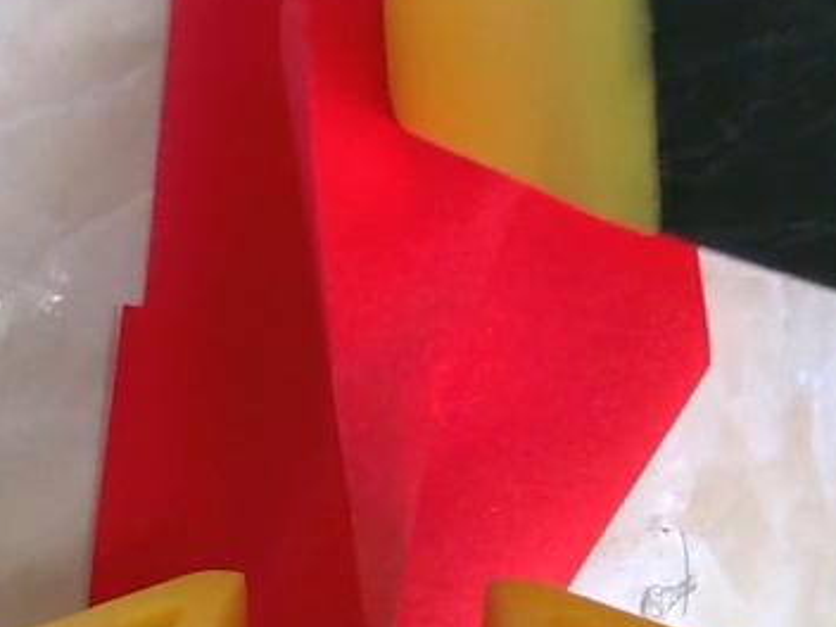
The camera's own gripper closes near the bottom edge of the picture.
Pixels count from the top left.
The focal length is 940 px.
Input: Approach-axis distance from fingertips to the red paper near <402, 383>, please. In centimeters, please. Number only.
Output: 3.3
